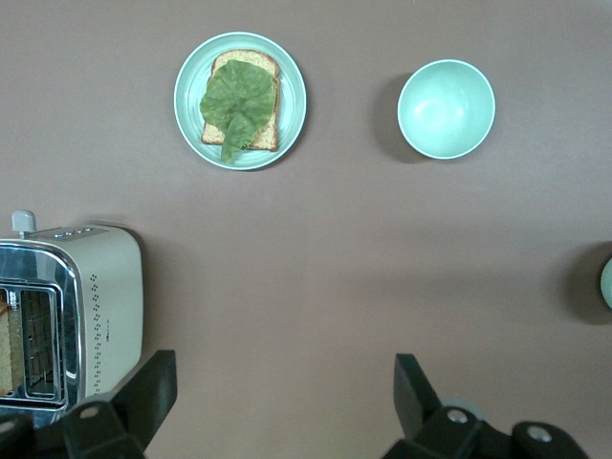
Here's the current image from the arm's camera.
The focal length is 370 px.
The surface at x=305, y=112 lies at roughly 55.5 centimeters from the camera.
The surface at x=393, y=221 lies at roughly 59.2 centimeters from the camera.
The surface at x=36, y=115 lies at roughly 58.5 centimeters from the camera.
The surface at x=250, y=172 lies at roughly 58.9 centimeters from the camera.
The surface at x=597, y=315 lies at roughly 60.3 centimeters from the camera.
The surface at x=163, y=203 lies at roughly 60.0 centimeters from the camera.
